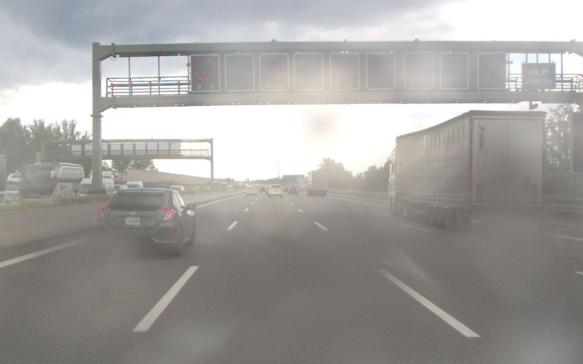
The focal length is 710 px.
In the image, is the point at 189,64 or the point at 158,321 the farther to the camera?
the point at 189,64

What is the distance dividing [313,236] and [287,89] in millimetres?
15069

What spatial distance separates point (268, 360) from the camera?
6.26m

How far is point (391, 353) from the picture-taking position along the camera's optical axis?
21.7 ft

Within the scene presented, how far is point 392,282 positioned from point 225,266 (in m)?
3.61

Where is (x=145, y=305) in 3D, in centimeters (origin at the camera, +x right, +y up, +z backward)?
(-190, -153, -922)

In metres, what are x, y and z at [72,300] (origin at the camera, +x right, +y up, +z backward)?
(-2.91, -1.51, -9.41)

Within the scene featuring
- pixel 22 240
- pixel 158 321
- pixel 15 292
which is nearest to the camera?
pixel 158 321

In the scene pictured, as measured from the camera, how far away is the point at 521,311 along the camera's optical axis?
8.85 meters

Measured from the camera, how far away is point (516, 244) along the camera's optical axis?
19959 millimetres

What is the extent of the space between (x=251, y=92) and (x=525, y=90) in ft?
48.1

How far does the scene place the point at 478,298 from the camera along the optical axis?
993cm

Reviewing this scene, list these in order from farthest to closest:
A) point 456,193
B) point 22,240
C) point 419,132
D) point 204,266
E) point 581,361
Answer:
point 419,132 > point 456,193 > point 22,240 > point 204,266 > point 581,361

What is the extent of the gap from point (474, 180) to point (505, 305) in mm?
14112

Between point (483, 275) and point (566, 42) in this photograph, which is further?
point (566, 42)

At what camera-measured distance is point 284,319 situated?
820 centimetres

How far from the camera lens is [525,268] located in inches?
548

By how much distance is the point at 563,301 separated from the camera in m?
9.77

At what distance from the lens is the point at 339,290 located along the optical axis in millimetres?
10545

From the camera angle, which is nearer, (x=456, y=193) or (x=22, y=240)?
(x=22, y=240)

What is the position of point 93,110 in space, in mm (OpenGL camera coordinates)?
(-10009, 3436, -35804)

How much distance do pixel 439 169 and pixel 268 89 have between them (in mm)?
11390

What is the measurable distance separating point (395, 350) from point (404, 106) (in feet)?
99.9
